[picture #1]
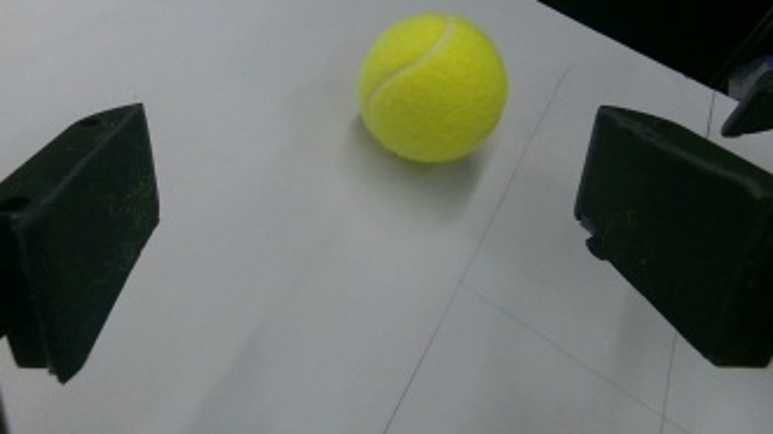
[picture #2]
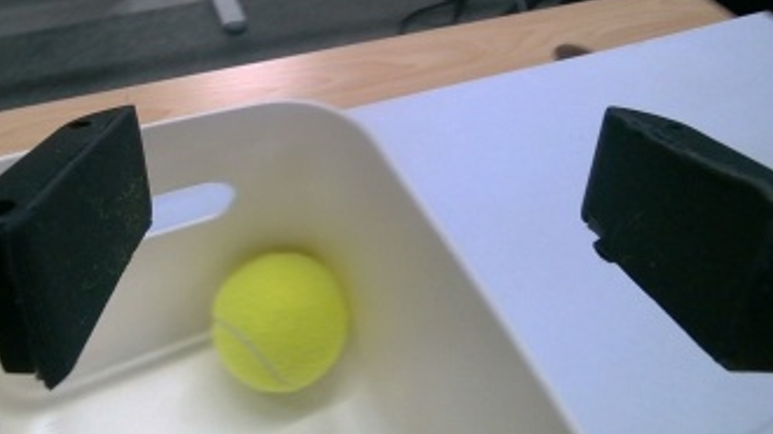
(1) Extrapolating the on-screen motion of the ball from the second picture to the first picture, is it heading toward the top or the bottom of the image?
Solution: The top
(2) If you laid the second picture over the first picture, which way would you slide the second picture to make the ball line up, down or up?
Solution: Up
